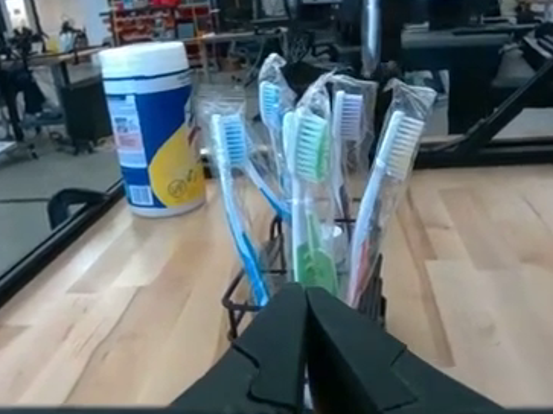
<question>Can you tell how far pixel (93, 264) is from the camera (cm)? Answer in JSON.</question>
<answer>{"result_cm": 52.7}</answer>
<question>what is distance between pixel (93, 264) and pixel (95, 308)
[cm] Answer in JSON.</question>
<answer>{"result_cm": 9.4}</answer>
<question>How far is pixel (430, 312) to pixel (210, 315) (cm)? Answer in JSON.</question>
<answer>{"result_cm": 18.3}</answer>
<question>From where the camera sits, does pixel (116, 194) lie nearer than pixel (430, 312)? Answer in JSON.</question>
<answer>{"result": false}</answer>
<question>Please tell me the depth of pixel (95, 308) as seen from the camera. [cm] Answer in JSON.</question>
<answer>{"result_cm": 44.5}</answer>
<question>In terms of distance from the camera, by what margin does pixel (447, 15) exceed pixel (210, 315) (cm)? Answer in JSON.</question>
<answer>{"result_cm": 12.4}</answer>
